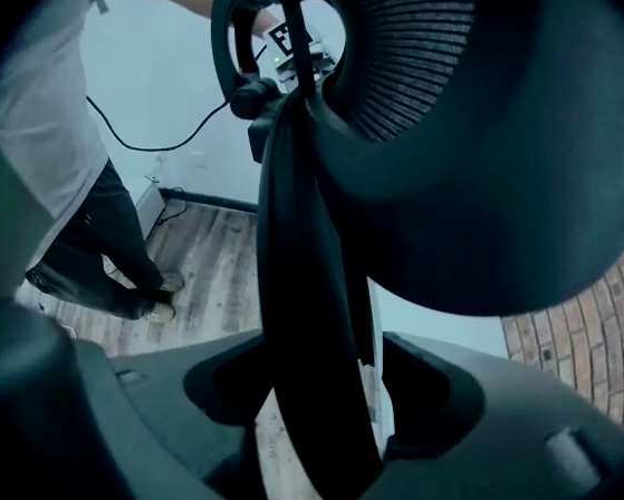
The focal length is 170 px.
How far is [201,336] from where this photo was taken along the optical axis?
0.80 meters

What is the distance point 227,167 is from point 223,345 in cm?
112.4

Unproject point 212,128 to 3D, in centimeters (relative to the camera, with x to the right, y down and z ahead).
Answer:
(-53.6, -62.6, 71.6)

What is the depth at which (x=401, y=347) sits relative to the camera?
7.6 centimetres

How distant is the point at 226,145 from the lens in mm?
809

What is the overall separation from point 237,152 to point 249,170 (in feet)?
0.43

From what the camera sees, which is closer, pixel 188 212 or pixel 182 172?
pixel 182 172

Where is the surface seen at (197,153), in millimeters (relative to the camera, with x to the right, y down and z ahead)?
(-692, -561, 830)

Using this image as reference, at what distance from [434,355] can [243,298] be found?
1.05m

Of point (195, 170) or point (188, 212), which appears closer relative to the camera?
point (195, 170)

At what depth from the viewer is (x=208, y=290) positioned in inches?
36.62

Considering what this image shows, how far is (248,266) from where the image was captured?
3.537 ft

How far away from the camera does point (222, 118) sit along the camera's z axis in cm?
67.7

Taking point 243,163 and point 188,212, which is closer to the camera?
point 243,163

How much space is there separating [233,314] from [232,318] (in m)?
0.03

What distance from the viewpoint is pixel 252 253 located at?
1.12 m

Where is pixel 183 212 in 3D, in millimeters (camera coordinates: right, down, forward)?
(-956, -269, 1097)

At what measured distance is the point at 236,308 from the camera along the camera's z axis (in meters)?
0.93

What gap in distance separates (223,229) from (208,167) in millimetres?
424

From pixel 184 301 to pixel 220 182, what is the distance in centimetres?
77.1

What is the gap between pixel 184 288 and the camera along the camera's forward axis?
888 mm
